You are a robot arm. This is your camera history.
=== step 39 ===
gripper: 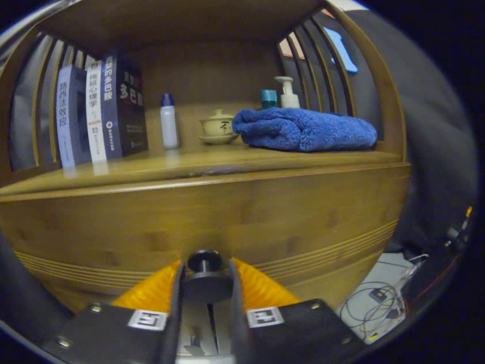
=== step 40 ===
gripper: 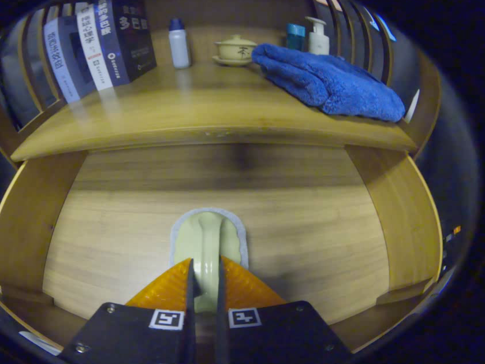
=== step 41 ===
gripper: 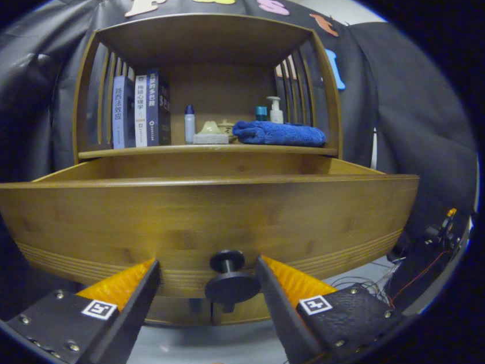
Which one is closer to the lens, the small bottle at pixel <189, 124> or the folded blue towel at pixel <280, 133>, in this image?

folded blue towel

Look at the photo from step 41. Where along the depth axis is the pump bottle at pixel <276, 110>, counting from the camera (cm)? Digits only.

58.5

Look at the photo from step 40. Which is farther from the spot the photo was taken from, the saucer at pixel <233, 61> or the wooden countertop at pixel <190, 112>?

saucer

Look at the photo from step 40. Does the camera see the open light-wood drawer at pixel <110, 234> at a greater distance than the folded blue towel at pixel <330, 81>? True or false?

True.

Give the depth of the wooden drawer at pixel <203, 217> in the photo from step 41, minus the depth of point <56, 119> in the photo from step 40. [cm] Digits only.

-2.9

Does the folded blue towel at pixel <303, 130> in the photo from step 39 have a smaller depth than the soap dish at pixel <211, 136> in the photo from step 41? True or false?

True.

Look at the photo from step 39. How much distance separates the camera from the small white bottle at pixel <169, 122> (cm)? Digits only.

34.5

